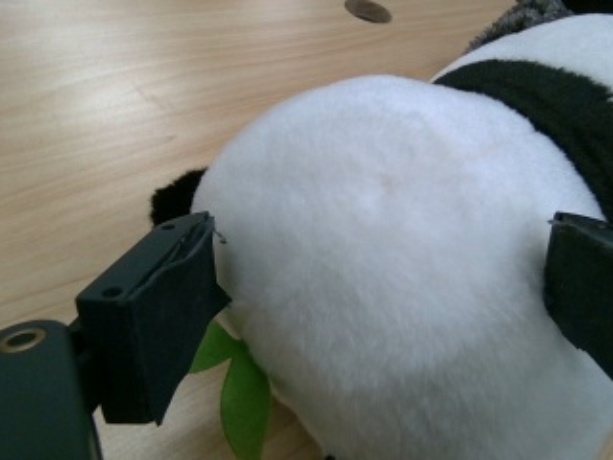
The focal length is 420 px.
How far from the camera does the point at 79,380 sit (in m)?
0.058

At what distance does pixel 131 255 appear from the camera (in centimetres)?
8.4

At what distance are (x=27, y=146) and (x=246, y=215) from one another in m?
0.170

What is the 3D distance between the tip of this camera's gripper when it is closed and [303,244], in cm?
2.0

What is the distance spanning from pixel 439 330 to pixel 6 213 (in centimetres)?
19.5

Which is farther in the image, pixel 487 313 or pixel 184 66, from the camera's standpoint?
pixel 184 66

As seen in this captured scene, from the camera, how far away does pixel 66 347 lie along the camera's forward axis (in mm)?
63

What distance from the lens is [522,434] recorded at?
3.41 inches

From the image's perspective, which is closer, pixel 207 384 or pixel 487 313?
pixel 487 313

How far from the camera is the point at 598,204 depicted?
0.332ft

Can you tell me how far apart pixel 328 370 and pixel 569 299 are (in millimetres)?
62

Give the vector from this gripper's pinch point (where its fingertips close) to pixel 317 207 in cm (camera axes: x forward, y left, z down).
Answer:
(0.6, 1.5, -0.8)

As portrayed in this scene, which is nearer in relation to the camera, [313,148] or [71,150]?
[313,148]

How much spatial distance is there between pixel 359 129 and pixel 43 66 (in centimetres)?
23.4

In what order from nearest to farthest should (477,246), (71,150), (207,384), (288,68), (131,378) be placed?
(131,378)
(477,246)
(207,384)
(71,150)
(288,68)

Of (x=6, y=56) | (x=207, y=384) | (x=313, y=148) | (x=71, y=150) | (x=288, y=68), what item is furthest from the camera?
(x=288, y=68)

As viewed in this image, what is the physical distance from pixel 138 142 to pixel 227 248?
0.497 ft

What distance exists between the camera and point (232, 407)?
16.0 centimetres

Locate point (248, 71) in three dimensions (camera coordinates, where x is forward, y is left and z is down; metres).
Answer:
(0.301, 0.041, -0.113)

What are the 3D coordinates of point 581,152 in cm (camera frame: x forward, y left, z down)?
(11.6, -8.1, -2.3)

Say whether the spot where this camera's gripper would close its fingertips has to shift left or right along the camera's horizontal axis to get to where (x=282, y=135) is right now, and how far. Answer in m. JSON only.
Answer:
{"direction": "left", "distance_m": 0.025}

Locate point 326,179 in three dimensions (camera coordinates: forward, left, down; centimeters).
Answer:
(11.8, -0.6, -1.4)

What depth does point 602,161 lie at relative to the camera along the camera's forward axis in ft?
0.340

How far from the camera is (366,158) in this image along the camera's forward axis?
11.6cm

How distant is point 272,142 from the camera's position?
0.390 feet

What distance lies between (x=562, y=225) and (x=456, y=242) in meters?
0.025

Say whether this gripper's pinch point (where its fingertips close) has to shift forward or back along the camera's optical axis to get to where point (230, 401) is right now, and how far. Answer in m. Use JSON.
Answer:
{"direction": "forward", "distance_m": 0.050}
